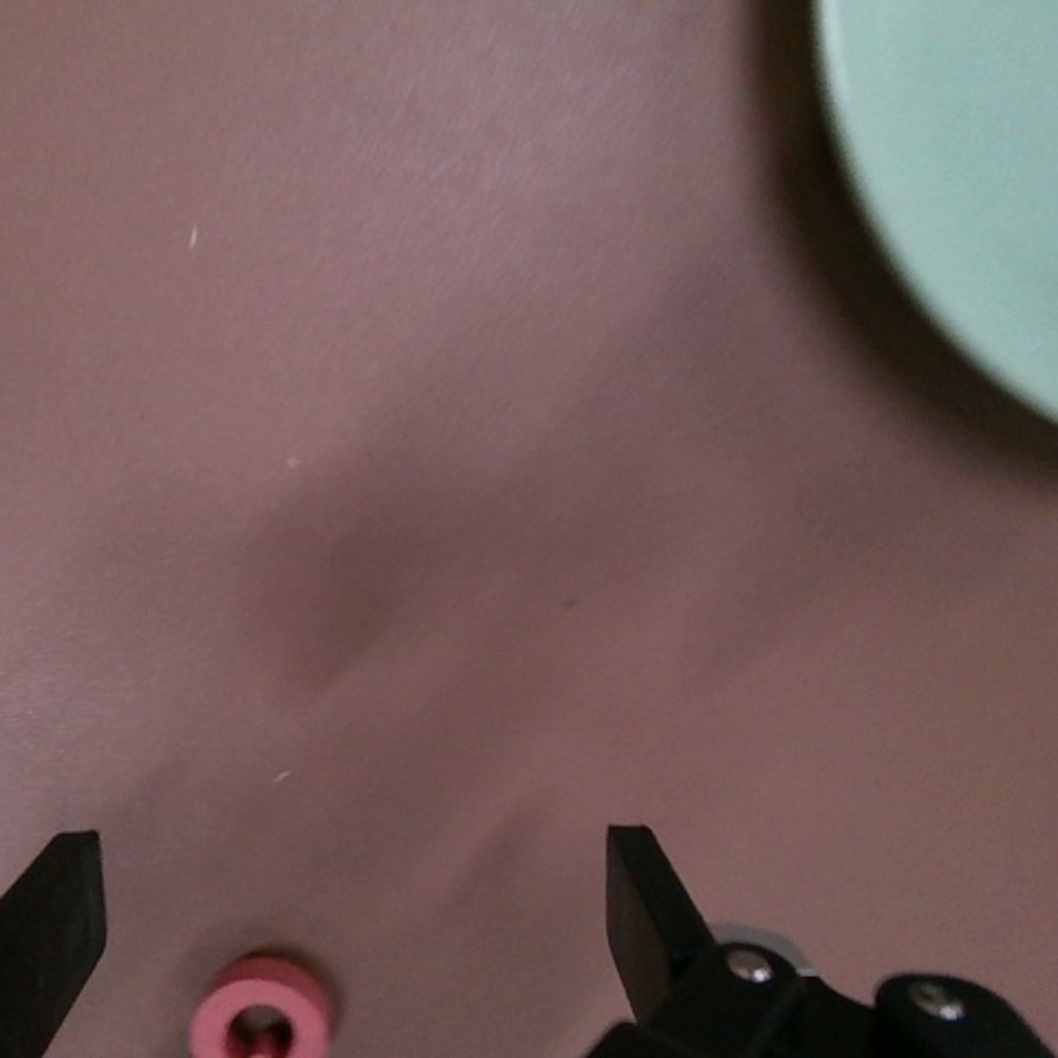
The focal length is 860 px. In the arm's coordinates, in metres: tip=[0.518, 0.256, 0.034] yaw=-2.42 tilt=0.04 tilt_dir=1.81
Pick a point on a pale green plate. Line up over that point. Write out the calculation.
Pale green plate: at (970, 104)
Going straight down, the gripper lands at: (366, 759)
Error right in the picture ≈ 0.131 m
Error up in the picture ≈ 0.144 m
Picture right, in the arm's axes = (cos(yaw), sin(yaw)) = (cos(-2.42), sin(-2.42)) = (-0.751, -0.661)
Picture up, in the arm's axes = (-sin(yaw), cos(yaw)) = (0.661, -0.751)
Move = error right × picture right + error up × picture up = 0.131 × (-0.751, -0.661) + 0.144 × (0.661, -0.751) = (-0.003, -0.195) m
New position = tip + move = (0.518, 0.256) + (-0.003, -0.195) = (0.515, 0.061) m
Distance to move = √((-0.003)² + (-0.195)²) = 0.195 m
Lined up before moving (within 0.02 m)? 0.195 ≥ 0.02, so no
